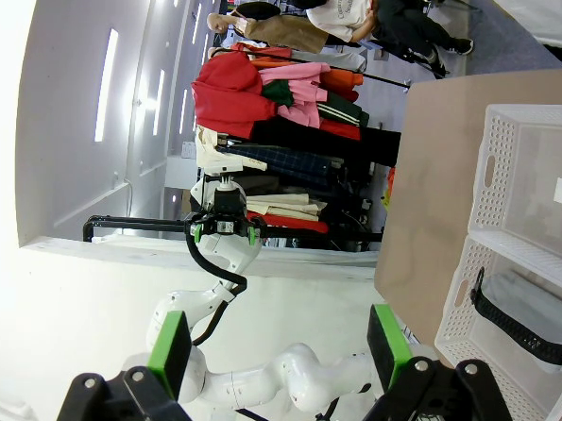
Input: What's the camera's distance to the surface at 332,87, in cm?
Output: 176.1 centimetres
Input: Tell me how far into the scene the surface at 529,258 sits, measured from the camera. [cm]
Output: 38.1 centimetres
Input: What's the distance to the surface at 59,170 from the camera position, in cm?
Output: 207.1 centimetres
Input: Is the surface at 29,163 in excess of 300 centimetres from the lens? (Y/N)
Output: N
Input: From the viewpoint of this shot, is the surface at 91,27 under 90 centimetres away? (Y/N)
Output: N
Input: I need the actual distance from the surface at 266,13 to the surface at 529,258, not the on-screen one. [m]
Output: 3.004 metres
